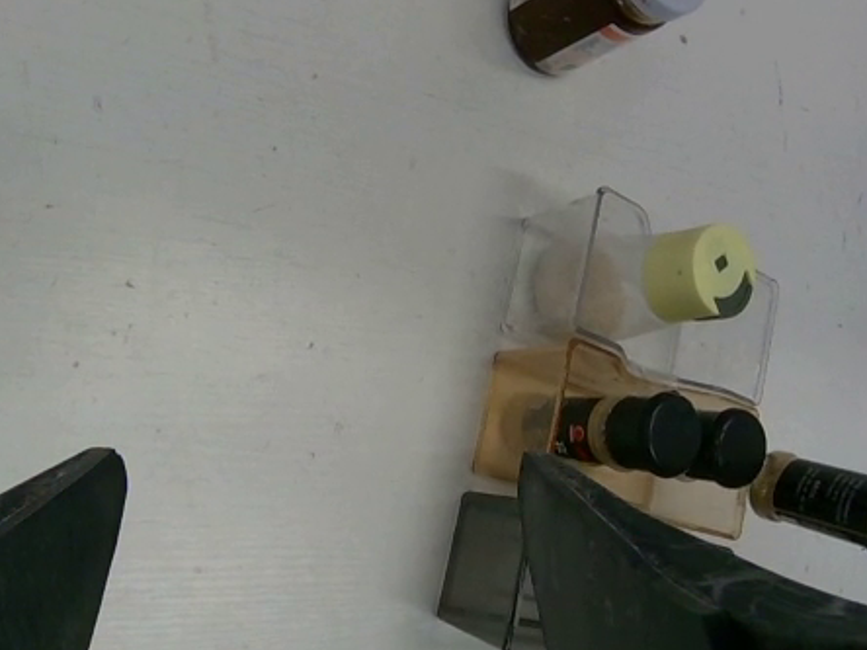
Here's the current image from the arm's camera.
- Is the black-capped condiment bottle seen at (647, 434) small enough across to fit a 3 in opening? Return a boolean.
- True
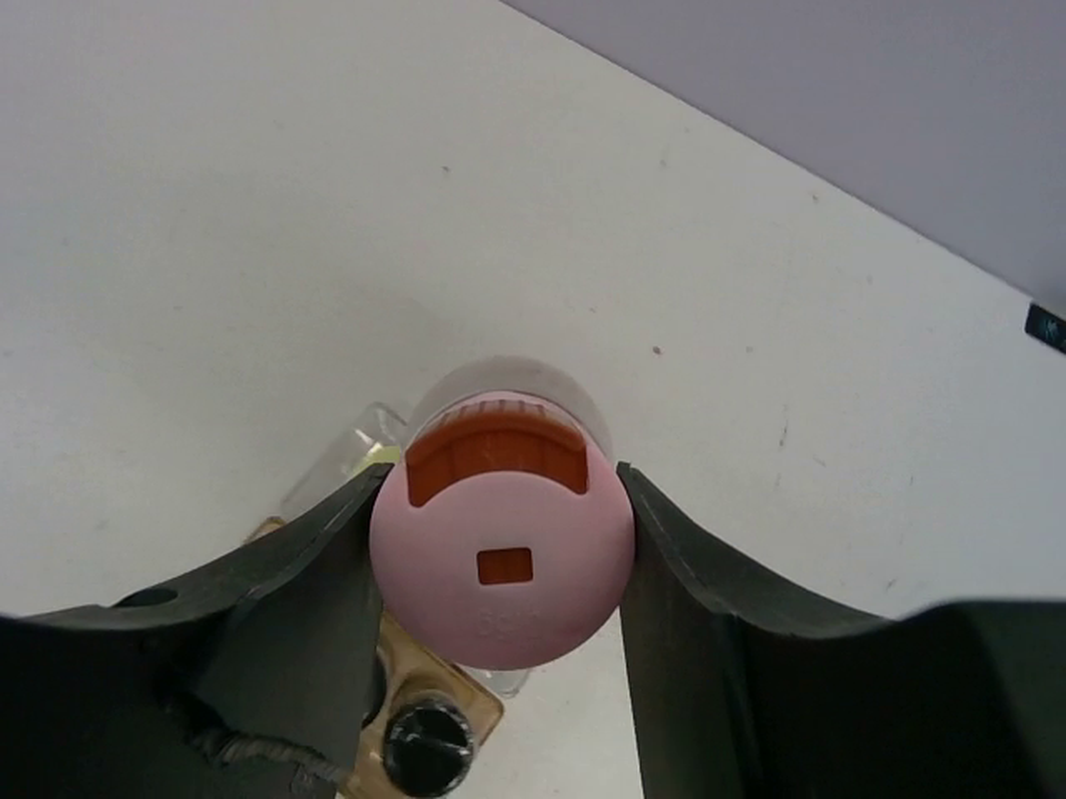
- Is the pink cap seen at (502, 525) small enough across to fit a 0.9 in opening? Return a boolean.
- False
